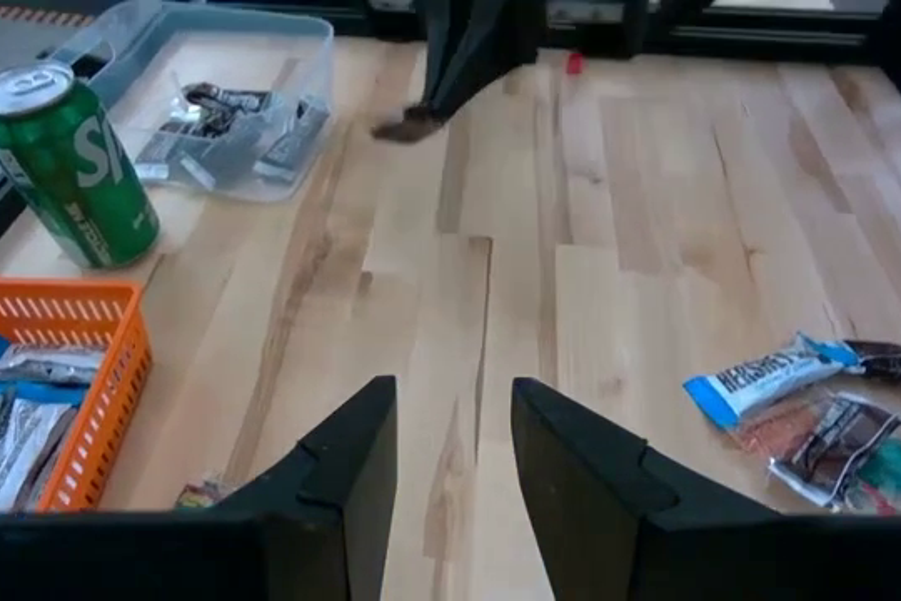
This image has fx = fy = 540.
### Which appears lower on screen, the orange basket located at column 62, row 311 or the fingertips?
The fingertips.

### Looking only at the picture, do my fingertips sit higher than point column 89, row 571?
Yes.

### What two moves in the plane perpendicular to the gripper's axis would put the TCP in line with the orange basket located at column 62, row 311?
21 cm to the left, 5 cm down.

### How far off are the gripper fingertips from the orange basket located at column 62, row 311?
28 cm.

